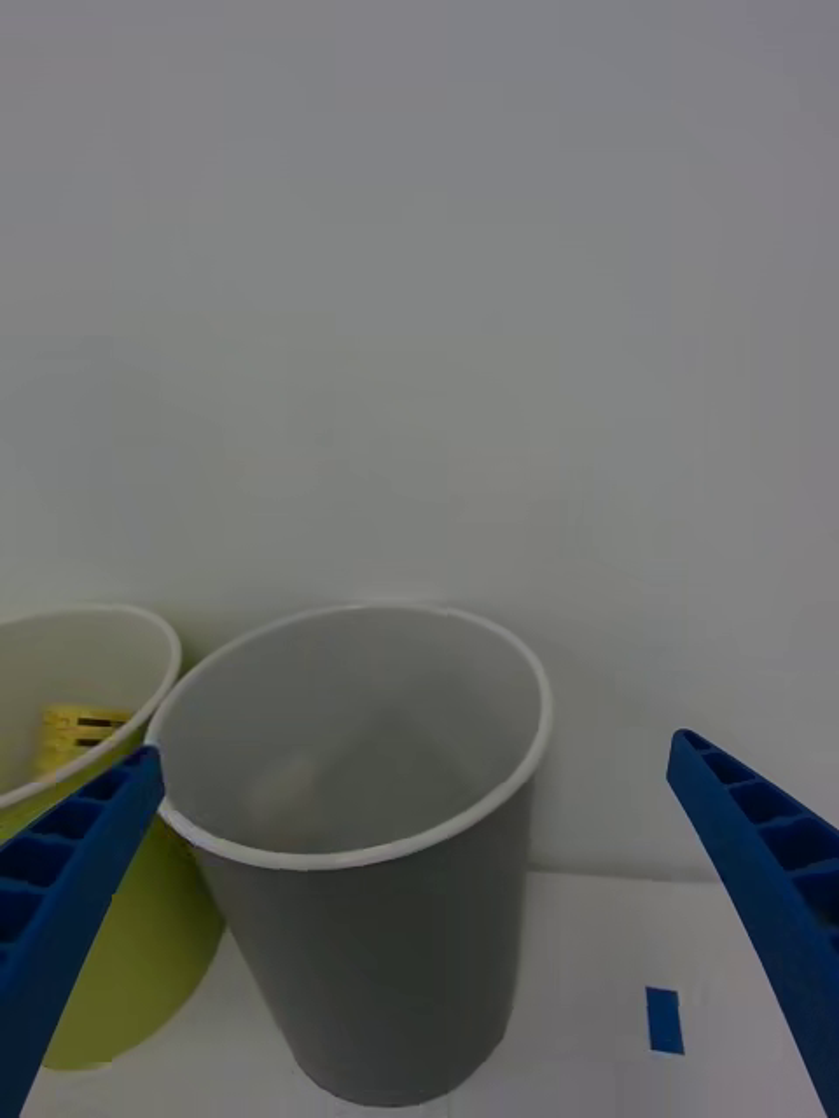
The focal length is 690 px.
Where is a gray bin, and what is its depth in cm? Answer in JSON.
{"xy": [376, 874], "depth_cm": 27.2}
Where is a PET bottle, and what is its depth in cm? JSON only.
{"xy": [72, 724], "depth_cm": 46.9}
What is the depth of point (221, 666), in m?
0.410
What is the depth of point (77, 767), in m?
0.329
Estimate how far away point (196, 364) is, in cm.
39.8
